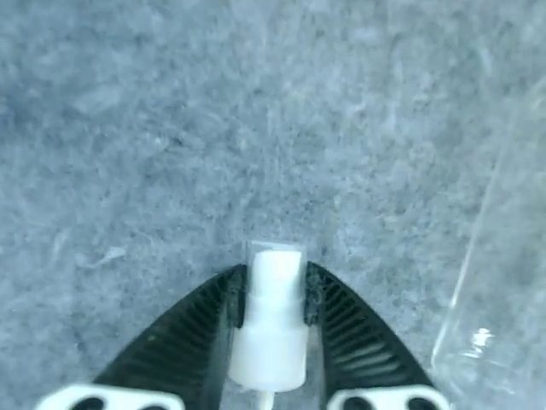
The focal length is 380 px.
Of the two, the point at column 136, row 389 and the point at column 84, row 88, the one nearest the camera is the point at column 136, row 389.
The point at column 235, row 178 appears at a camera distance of 4.9 inches.
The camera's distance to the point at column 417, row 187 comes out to 4.9 inches.
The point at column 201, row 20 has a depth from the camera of 4.6 inches.
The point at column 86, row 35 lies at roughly 4.7 inches from the camera.
